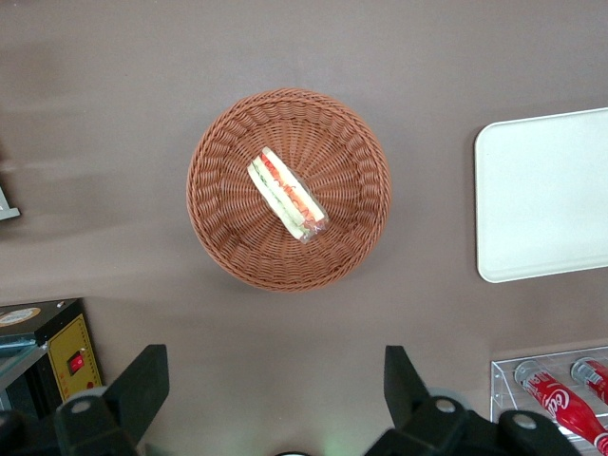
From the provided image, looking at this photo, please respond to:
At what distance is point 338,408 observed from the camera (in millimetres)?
680

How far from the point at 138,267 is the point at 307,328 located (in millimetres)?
299

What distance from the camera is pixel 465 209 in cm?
60.1

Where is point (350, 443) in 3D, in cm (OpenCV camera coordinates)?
(8.3, 40.1, 70.0)

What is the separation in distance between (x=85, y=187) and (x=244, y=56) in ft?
1.033

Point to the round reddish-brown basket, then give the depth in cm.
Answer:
(219, 229), 56.2 cm

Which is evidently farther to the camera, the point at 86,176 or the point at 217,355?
the point at 217,355

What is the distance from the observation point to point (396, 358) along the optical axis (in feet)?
0.435

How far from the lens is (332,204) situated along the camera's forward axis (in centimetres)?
57.5

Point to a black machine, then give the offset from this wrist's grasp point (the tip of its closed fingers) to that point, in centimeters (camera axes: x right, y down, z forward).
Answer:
[48, 351], offset (-34.6, 11.3, 34.5)

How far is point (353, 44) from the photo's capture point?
21.04 inches

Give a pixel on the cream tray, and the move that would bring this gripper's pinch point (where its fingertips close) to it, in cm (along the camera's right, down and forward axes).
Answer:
[547, 194], offset (40.7, -11.6, 43.6)

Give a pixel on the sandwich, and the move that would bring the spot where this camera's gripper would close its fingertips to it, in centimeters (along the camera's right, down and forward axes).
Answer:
(286, 194), offset (-1.4, -10.4, 32.4)

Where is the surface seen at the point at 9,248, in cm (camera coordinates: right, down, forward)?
(-47.2, 2.4, 58.1)

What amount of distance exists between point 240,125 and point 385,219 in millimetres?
248

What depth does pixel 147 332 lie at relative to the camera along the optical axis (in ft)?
2.055

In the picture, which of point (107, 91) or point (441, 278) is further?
point (441, 278)

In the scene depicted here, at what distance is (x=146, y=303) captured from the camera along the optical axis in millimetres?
614

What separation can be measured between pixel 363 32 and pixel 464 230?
346 millimetres

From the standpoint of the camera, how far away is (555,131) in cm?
57.6
